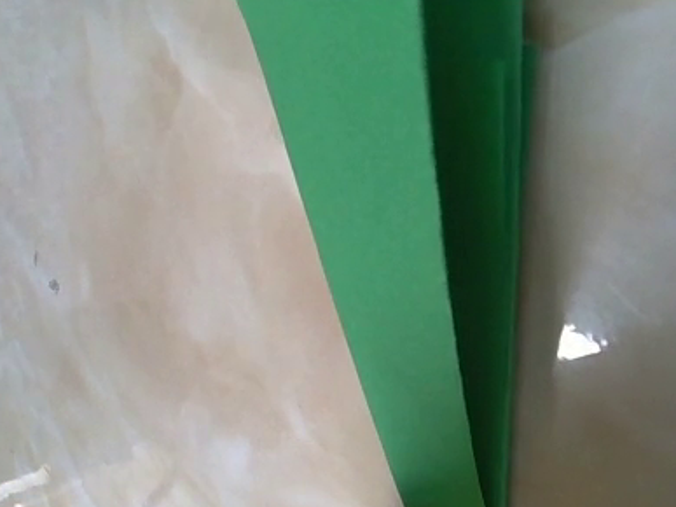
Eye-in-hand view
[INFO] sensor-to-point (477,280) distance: 8 cm
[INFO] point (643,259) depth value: 6 cm
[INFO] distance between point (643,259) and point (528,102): 2 cm
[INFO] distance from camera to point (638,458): 7 cm
